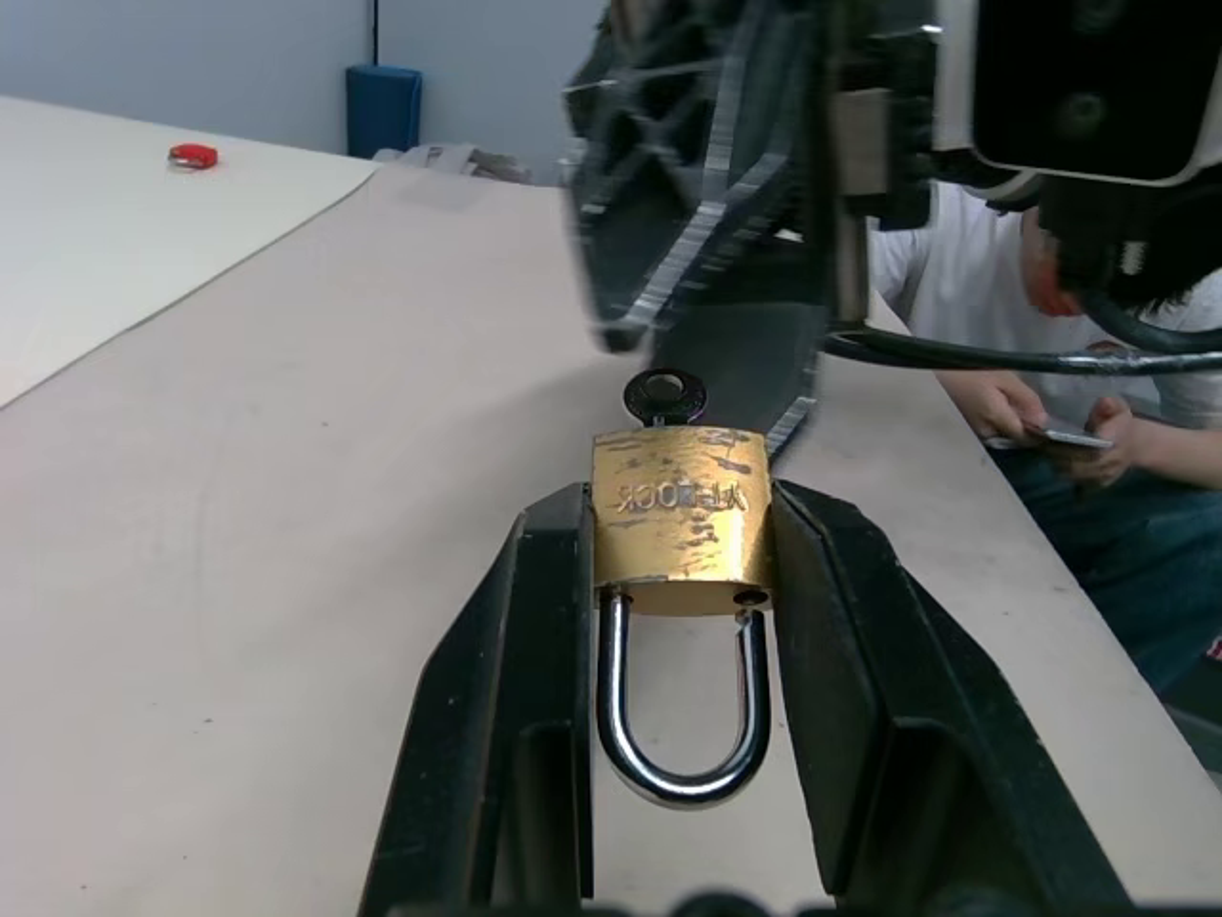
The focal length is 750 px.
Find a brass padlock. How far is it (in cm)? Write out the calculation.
Location: (680, 495)
Endpoints: (680, 373), (680, 807)
Apparent span = 807 - 373 = 434 px
True span ≈ 5.6 cm
Depth = focal length · true span / apparent span = 750 · 5.6 / 434 = 9.7 cm
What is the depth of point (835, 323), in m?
0.150
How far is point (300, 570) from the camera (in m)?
0.216
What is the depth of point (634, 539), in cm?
9.0
